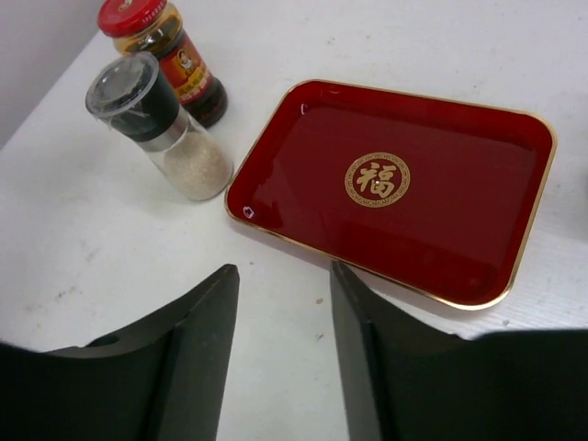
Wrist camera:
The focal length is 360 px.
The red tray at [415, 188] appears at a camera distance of 299 millimeters.
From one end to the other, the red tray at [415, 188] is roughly 237 millimeters.
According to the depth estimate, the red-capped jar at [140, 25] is 297 millimeters from the camera.
